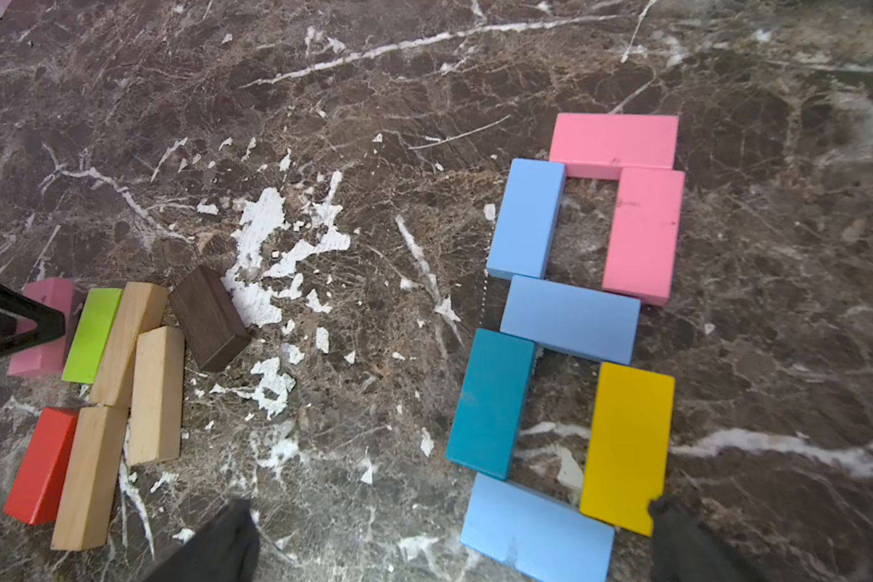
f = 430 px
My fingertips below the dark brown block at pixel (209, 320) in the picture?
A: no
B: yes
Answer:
B
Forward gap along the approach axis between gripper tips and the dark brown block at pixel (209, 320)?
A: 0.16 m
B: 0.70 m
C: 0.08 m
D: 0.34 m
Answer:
A
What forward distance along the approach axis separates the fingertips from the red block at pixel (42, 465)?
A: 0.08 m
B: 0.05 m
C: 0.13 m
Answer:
C
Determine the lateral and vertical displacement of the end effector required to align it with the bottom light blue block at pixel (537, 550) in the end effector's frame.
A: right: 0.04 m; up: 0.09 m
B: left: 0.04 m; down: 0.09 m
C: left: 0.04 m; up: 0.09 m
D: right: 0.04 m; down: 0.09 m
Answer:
D
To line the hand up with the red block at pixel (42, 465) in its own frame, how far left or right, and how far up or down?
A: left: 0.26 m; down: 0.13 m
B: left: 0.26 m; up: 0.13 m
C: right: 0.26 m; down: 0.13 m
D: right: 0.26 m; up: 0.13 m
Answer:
A
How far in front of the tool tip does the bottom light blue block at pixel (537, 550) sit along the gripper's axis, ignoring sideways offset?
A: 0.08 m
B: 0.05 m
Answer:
B
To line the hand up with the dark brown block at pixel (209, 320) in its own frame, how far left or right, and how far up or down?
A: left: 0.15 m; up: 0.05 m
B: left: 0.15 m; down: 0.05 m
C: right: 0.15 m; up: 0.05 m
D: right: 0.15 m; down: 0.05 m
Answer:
B
